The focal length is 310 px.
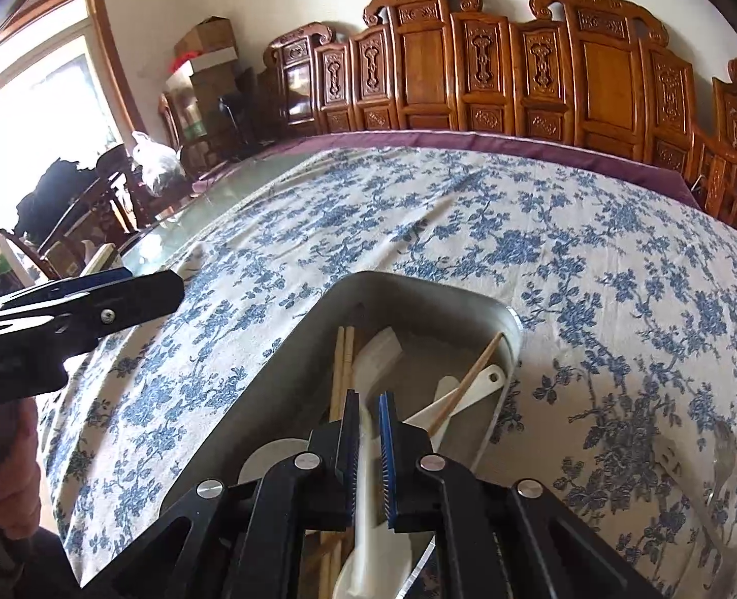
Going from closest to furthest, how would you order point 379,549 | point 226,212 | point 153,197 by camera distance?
point 379,549, point 226,212, point 153,197

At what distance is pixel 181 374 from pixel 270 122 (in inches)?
68.83

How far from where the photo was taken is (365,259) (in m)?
0.310

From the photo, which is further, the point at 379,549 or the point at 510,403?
the point at 510,403

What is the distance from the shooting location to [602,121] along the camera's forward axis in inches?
27.42

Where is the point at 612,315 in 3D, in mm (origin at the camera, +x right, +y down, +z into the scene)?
(197, 8, 197)

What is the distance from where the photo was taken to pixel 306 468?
7.2 cm

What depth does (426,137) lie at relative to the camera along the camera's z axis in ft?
3.242

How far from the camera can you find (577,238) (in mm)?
273

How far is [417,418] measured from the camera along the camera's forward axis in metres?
0.152

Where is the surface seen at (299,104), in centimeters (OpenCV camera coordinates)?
(-36.1, -103.9, 140.2)

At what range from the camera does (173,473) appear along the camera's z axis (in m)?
0.175

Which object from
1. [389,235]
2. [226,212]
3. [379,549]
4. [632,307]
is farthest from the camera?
[226,212]

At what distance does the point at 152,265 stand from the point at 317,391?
1.505 ft

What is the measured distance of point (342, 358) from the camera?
0.621 feet

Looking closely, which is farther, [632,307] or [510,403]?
[632,307]

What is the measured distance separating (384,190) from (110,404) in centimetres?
44.1

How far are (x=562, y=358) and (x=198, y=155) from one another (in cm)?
176.8

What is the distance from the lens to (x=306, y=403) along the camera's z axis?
7.76 inches

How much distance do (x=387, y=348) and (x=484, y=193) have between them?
275mm

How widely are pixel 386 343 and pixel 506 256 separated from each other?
0.493 ft

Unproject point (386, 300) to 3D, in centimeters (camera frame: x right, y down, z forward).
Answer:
(1.2, 0.0, 21.2)
